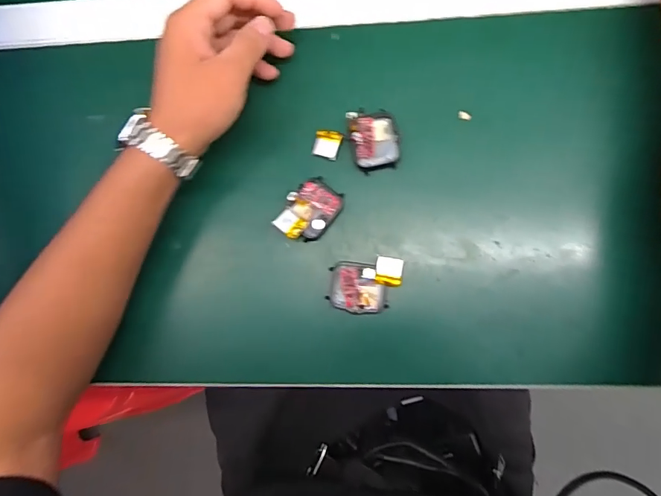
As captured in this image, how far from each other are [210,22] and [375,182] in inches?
6.51

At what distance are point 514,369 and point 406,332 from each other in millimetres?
87

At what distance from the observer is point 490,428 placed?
476 millimetres

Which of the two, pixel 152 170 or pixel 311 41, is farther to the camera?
pixel 311 41

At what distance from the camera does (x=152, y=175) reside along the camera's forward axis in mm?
295

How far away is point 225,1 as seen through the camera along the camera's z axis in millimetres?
291

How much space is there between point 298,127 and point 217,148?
0.228 feet

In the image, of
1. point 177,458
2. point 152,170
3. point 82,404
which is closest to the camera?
point 152,170

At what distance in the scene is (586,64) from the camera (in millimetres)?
328

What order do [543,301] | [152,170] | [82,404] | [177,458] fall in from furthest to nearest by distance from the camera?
[82,404]
[177,458]
[543,301]
[152,170]

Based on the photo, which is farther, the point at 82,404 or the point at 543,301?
the point at 82,404

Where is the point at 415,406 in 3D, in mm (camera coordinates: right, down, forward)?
(98, 182, 493)

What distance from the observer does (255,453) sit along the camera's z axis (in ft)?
1.614

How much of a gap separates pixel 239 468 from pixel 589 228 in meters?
0.447

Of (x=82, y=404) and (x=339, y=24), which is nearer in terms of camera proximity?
(x=339, y=24)

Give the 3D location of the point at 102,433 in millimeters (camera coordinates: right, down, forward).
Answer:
(-557, 454, 1047)

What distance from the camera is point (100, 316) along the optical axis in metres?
0.314

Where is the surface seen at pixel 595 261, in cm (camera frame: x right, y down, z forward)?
(19.9, 1.0, 32.1)

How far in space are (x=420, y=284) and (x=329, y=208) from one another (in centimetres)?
9.5

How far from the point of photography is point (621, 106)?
32.1 cm

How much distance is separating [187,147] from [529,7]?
289 millimetres

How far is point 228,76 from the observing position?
29.5 cm

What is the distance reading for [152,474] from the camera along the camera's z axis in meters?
0.878
